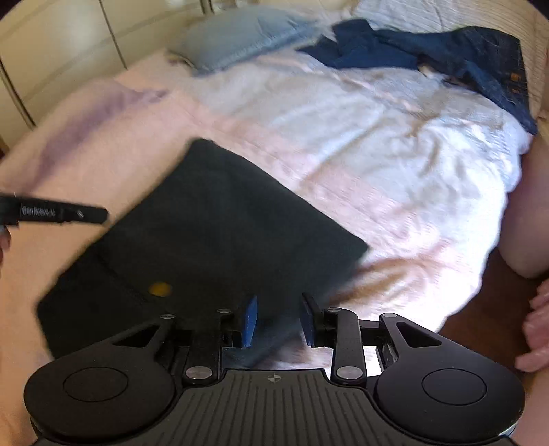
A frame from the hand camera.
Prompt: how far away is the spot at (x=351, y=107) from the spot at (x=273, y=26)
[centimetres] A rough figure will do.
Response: 46 centimetres

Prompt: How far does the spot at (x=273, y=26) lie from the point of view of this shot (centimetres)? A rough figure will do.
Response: 56 centimetres

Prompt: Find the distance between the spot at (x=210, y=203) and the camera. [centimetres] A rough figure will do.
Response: 25 centimetres

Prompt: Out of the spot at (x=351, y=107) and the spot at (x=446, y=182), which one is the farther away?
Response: the spot at (x=351, y=107)

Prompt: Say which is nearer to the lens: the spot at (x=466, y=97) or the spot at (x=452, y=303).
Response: the spot at (x=452, y=303)

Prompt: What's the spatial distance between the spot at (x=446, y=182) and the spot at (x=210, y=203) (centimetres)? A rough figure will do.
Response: 27 centimetres

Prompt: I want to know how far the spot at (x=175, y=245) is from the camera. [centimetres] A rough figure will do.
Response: 23 centimetres

